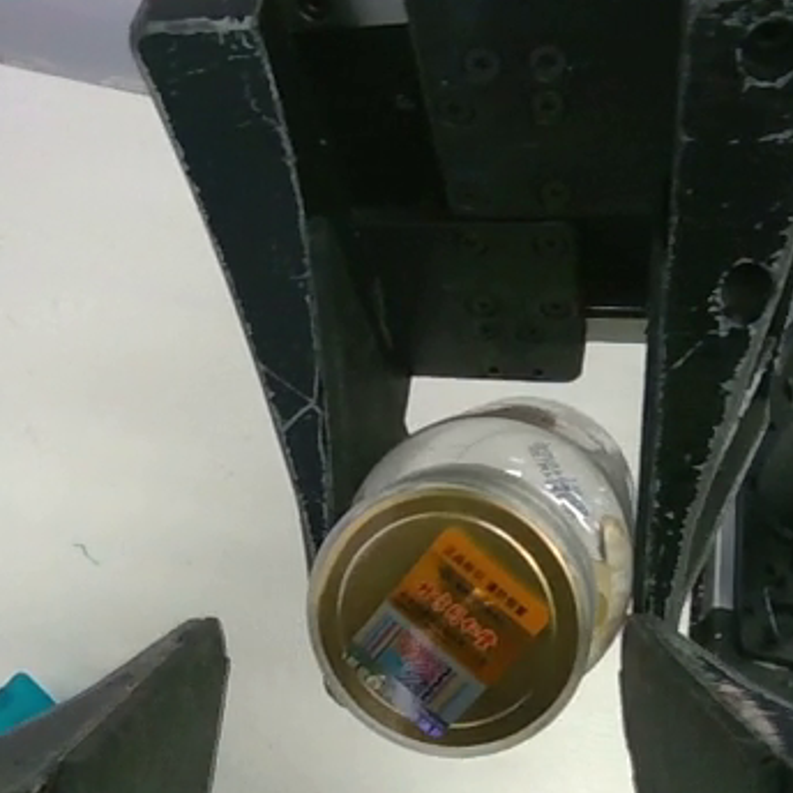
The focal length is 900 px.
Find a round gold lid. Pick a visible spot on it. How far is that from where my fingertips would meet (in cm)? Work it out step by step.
Where the fingertips would meet: at (418, 633), depth ≈ 14.9 cm
Round gold lid: at (448, 605), depth ≈ 12.1 cm
Ahead = object depth - fingertip depth = 12.1 - 14.9 = -2.8 cm
Right of the fingertips ≈ 0.4 cm
Down from the fingertips ≈ -0.7 cm
Straight-line distance = √(ahead² + right² + down²) = √((-2.8)² + 0.4² + (-0.7)²) = 2.9 cm
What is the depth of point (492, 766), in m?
0.41
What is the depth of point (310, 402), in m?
0.15
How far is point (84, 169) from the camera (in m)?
0.60
